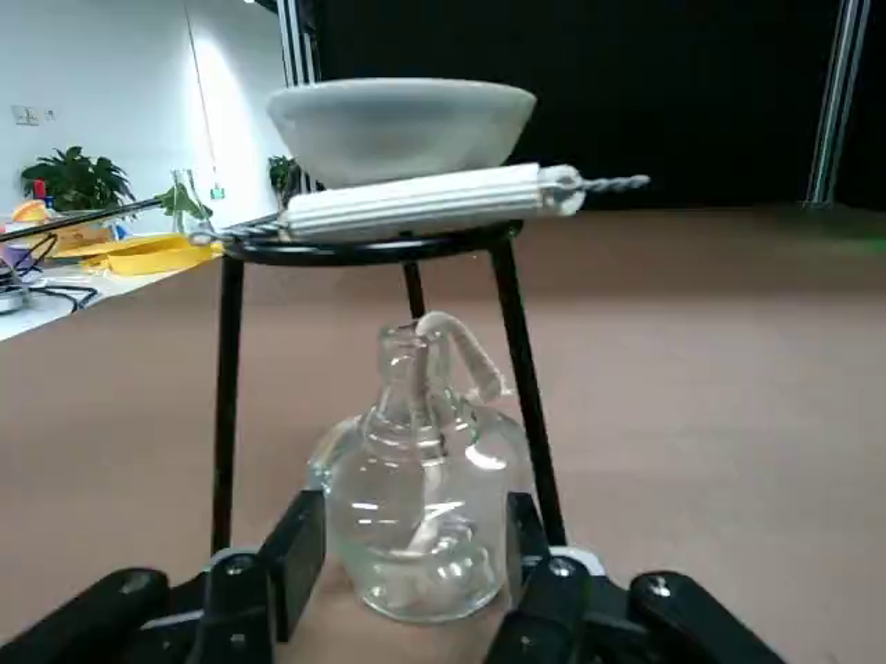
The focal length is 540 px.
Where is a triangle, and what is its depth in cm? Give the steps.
Position in the image: (428, 202)
Edge pixels: (429, 176), (436, 233)
Span in pixels = √((436 - 429)² + (233 - 176)²) = 57 px
Real span ≈ 1.2 cm
Depth = focal length × real span / span in pixels = 540 × 1.2 / 57 = 11.4 cm
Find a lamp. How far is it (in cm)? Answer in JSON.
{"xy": [414, 506], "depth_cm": 17.0}
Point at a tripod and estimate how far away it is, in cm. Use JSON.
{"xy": [373, 249], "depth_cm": 11.5}
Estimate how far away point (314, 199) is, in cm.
11.9
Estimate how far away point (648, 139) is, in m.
1.184
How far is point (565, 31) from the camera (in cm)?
112.0
